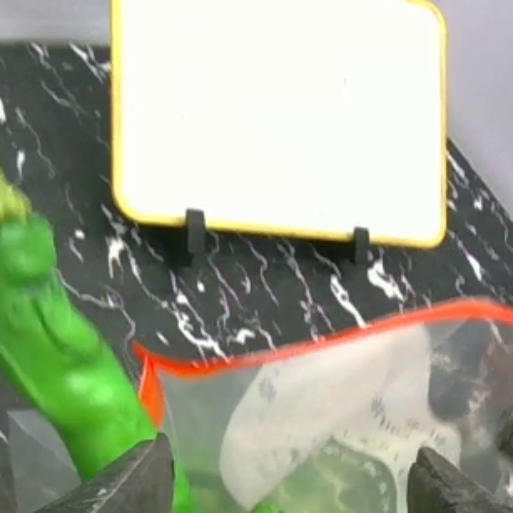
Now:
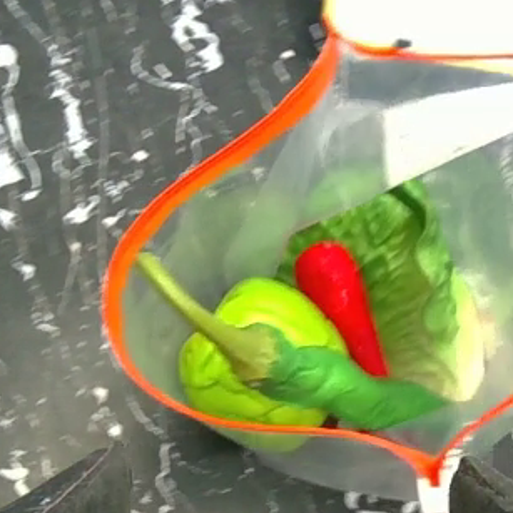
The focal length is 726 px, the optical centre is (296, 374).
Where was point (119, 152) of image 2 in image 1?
out of view
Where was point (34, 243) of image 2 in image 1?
out of view
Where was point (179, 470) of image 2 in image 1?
out of view
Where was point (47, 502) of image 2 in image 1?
on the gripper
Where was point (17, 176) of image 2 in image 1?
out of view
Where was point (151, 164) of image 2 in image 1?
out of view
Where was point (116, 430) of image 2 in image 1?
out of view
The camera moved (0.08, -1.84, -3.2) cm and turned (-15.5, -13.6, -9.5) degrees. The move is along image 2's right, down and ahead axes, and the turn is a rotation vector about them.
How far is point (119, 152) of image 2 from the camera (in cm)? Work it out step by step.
Match in image 1: out of view, so can't triangulate
Depth by eye ≈ 44.4 cm
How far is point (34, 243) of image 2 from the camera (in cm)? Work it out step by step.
Match in image 1: out of view, so can't triangulate
Depth by eye ≈ 41.5 cm
